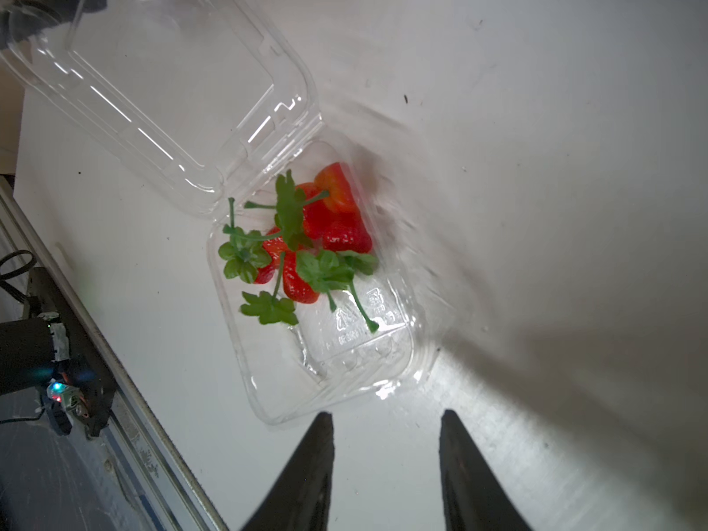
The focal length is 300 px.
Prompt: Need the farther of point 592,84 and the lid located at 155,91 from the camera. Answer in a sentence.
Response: Between point 592,84 and the lid located at 155,91, the one lying at greater depth is the lid located at 155,91.

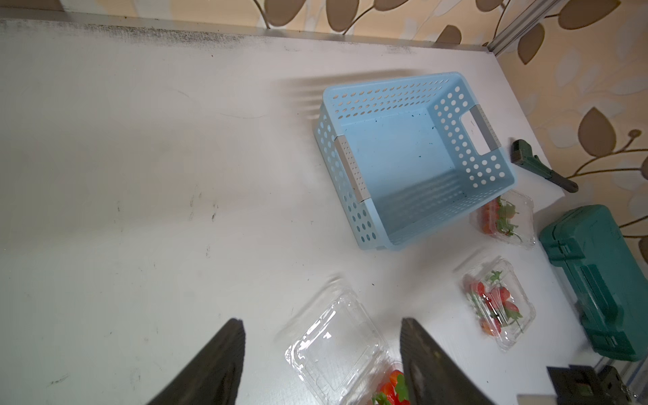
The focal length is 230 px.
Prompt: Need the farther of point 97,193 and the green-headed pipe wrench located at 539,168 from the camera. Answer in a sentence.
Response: Between point 97,193 and the green-headed pipe wrench located at 539,168, the one lying at greater depth is the green-headed pipe wrench located at 539,168.

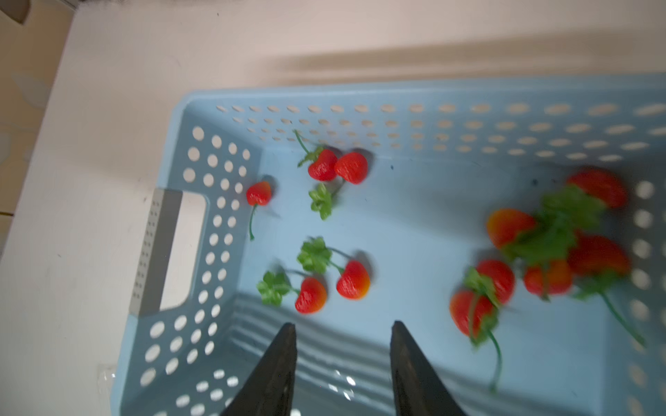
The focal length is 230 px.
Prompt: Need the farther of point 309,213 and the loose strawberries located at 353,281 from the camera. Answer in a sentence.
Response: Between point 309,213 and the loose strawberries located at 353,281, the one lying at greater depth is point 309,213.

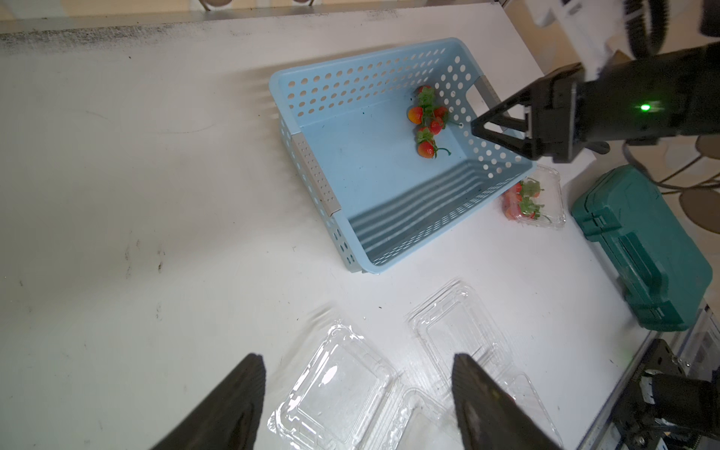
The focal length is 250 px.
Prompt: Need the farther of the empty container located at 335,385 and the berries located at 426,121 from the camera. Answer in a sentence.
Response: Between the empty container located at 335,385 and the berries located at 426,121, the one lying at greater depth is the berries.

